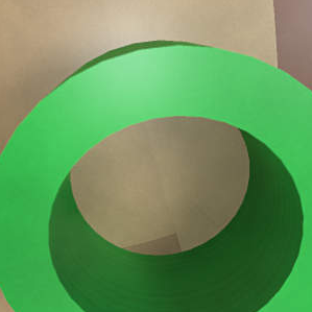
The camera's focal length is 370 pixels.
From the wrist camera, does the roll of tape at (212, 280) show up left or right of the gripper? right
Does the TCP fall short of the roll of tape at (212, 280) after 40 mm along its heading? yes
